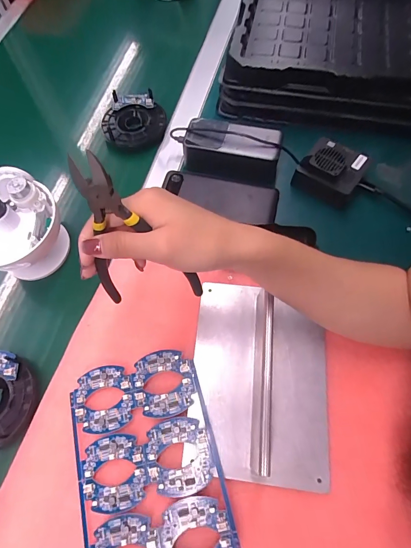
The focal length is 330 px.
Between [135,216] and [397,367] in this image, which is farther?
[397,367]

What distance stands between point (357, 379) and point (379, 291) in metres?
0.108

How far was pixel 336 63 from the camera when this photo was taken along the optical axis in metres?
0.500

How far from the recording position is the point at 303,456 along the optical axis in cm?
31.4

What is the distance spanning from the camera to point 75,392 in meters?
0.339

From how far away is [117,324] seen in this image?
37.6cm

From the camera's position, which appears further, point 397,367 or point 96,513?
point 397,367

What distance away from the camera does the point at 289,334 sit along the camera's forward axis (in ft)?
1.208

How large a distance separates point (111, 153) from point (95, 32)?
45.4cm

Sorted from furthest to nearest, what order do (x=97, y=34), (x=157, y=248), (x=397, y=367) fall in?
(x=97, y=34) > (x=397, y=367) > (x=157, y=248)

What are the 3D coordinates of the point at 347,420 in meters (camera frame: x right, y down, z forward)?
(0.142, 0.150, 0.338)

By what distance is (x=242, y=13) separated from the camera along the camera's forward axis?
1.732ft

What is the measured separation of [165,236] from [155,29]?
2.428 feet

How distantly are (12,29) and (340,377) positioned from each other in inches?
35.15

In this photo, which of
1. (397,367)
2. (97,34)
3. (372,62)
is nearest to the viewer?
(397,367)

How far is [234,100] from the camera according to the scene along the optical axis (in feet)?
1.645

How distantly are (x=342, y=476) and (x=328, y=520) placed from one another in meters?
0.040

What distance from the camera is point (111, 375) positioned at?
34.5 centimetres

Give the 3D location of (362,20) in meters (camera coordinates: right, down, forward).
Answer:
(0.245, -0.400, 0.547)

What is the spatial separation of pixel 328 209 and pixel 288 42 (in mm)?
279

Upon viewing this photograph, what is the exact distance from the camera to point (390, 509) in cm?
30.2

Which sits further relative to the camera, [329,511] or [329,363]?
[329,363]

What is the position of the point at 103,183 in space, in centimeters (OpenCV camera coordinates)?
(-6.7, -5.8, 20.8)
